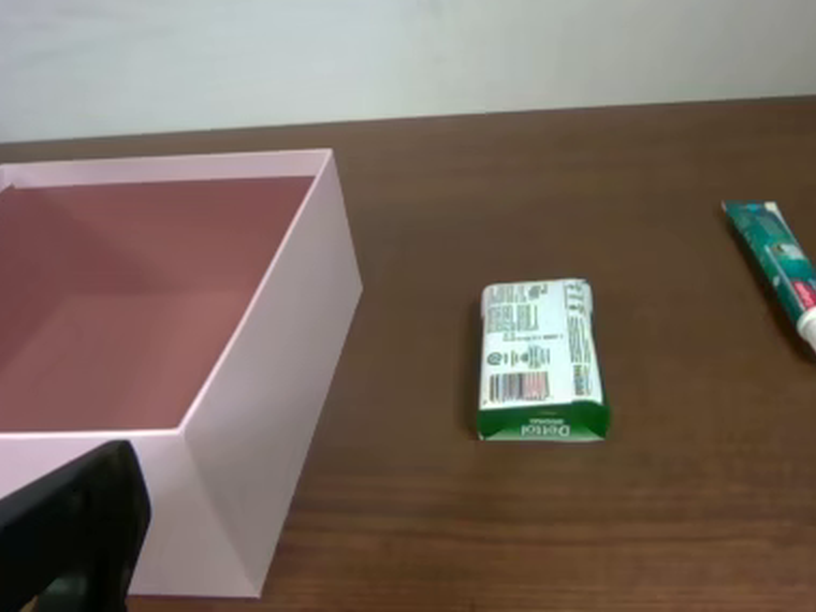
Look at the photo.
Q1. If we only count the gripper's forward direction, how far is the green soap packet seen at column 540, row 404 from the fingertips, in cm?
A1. ~16.1 centimetres

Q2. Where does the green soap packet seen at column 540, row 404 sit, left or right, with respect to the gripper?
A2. right

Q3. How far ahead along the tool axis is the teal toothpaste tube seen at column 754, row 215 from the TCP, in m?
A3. ~0.313 metres

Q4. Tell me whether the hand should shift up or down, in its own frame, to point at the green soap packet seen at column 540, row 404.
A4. down

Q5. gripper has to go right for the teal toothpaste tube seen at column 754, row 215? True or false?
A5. true

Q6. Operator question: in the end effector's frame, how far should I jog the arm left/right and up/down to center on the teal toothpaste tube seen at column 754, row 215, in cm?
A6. right 16.4 centimetres and down 9.9 centimetres

